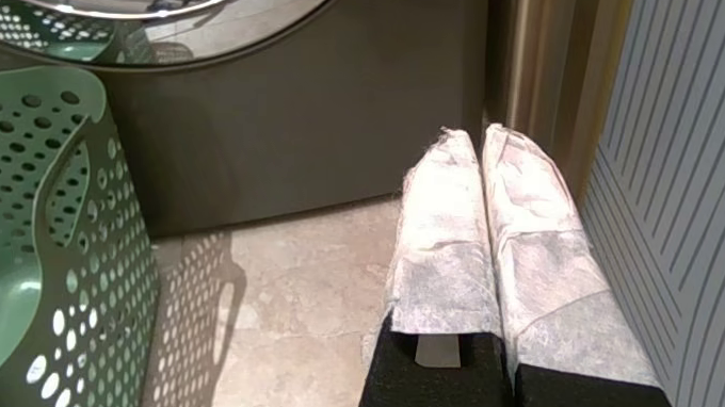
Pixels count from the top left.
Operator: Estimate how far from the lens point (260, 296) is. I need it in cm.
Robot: 88.8
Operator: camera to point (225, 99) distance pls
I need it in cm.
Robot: 77.8
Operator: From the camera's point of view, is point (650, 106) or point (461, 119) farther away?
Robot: point (461, 119)
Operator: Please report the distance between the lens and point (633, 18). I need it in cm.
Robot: 34.4
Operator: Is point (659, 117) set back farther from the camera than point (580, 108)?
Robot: No.
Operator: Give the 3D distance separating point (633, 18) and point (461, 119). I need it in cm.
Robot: 52.4
